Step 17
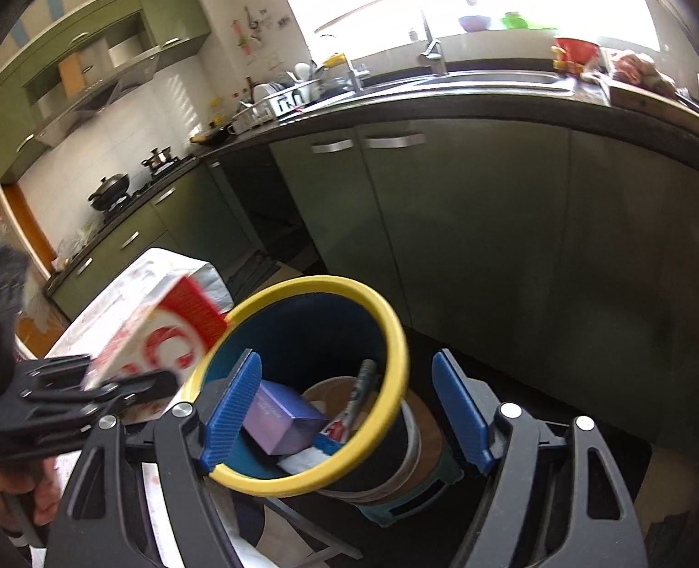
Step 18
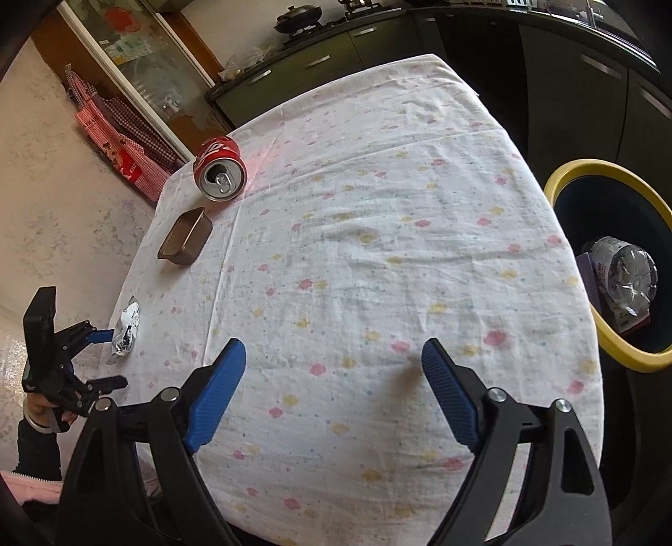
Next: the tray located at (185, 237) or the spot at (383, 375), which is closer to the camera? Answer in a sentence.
The spot at (383, 375) is nearer the lens.
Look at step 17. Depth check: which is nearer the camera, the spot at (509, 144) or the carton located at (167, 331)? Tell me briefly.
The carton located at (167, 331), I think.
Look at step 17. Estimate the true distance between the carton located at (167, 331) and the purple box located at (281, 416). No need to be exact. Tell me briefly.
Around 0.17m.
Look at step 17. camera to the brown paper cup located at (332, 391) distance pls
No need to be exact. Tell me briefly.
Approximately 0.35m.
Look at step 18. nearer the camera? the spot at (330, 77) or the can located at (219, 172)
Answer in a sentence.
That would be the can located at (219, 172).
